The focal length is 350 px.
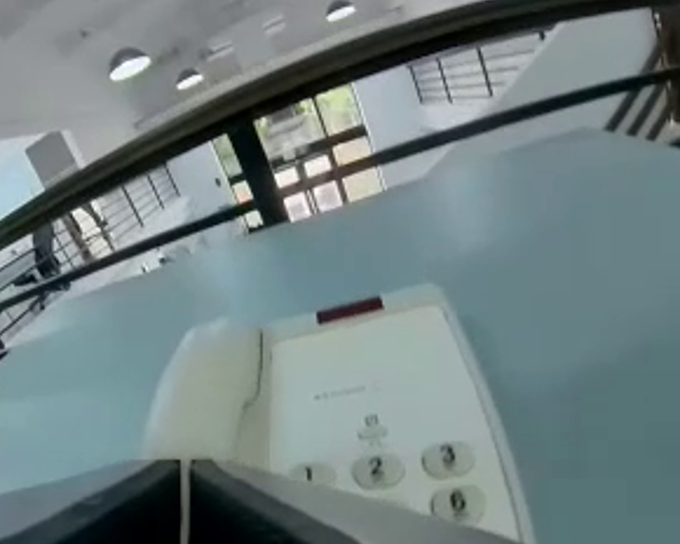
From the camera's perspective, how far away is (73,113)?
4586 mm

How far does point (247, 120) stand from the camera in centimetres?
69.7

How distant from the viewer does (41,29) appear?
3.220m

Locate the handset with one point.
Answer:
(212, 383)

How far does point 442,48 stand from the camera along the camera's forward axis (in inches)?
27.37

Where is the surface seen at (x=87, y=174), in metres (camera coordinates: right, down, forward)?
(-0.573, -0.245, 0.675)

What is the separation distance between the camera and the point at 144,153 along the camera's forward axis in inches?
26.87

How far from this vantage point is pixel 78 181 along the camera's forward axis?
2.220 ft

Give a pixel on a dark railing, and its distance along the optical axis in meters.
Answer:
(378, 59), 0.686 meters

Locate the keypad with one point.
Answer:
(390,467)

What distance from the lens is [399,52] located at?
0.684 metres

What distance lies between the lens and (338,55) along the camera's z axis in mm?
667
